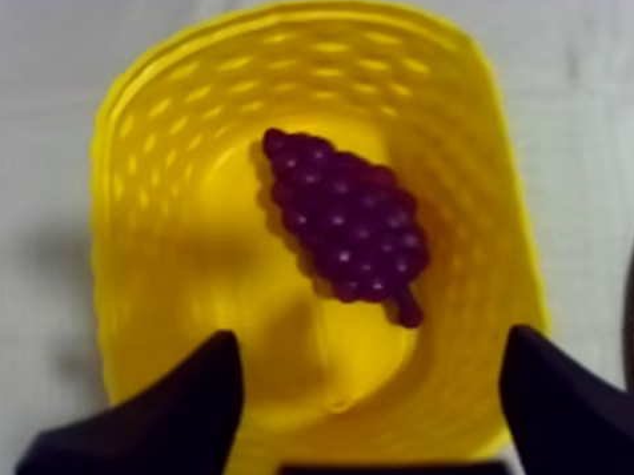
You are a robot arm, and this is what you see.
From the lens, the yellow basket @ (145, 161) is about 273 mm away.
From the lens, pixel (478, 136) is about 241 mm away.
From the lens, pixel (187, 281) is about 304 mm away.
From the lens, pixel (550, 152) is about 329 mm away.
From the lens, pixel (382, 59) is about 274 mm away.
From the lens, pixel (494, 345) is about 231 mm away.
